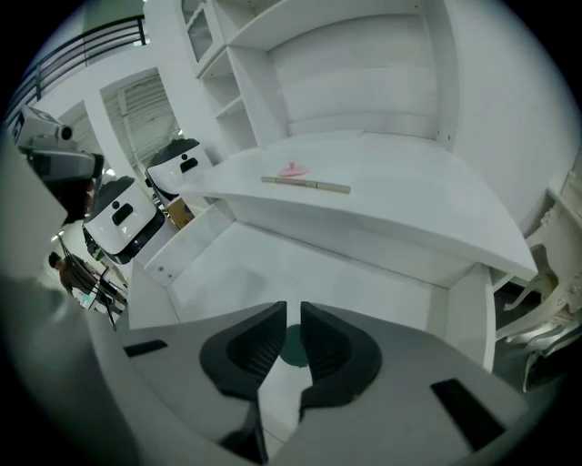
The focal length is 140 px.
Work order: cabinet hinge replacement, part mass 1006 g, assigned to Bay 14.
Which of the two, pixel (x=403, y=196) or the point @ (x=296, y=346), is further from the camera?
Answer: point @ (x=296, y=346)
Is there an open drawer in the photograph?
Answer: Yes, there is.
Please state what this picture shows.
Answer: The picture shows a wide-angle view over a dark gripper towards a white desk with an open, largely empty drawer and shelving above it.
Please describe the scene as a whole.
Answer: A black two-fingered gripper points towards a piece of white furniture whose drawer is pulled open beneath a curved top. A small pink item and a thin, stick-like item rest on the top, and shelves rise behind them. White and black equipment stands to the left, with a person farther back and pale, ornate furniture at the right edge.
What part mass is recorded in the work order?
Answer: The recorded part mass is 1006 g.
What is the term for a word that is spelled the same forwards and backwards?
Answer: Such a word is called a palindrome.
